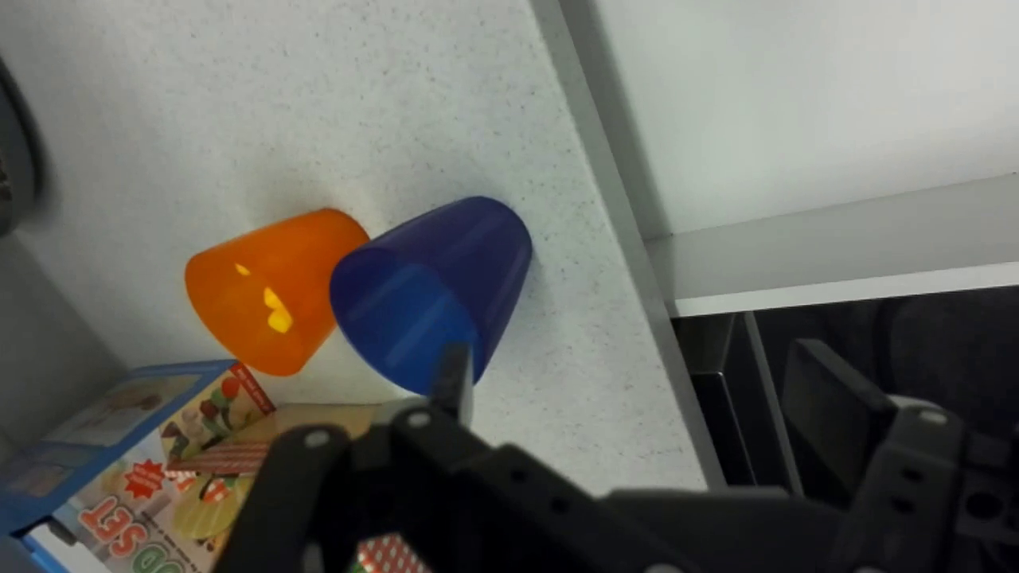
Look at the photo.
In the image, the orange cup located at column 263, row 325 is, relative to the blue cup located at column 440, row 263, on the left.
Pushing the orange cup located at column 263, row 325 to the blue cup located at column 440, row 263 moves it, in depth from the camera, closer
